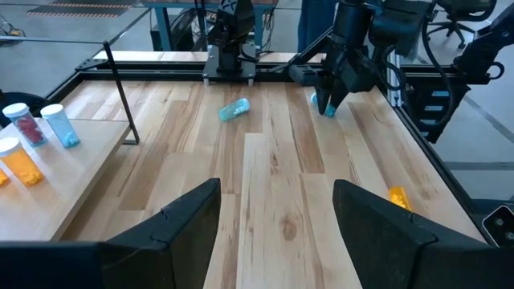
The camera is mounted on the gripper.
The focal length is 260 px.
Query: If you kept only the pixel columns with index above width / 2, would the orange bottle at pixel (14, 157) still be visible?
[a] no [b] yes
Result: a
Query: A person faces the camera. To push the white cap at pixel (17, 109) toward the blue bottle at pixel (238, 107), which way should they slide it, their right or left?
[a] left [b] right
Result: a
Query: Turn this picture upside down. Is the orange bottle at pixel (14, 157) then on the left or right of the blue bottle at pixel (238, 107)?
[a] left [b] right
Result: b
Query: Suppose the photo is turned upside down. Does the orange bottle at pixel (14, 157) end up nearer the top than the blue bottle at pixel (238, 107)?
[a] yes [b] no
Result: a
Query: If you crop this photo from the top edge downward, is the orange bottle at pixel (14, 157) the last of the two to be cut away, compared with the white cap at pixel (17, 109)?
[a] yes [b] no
Result: a
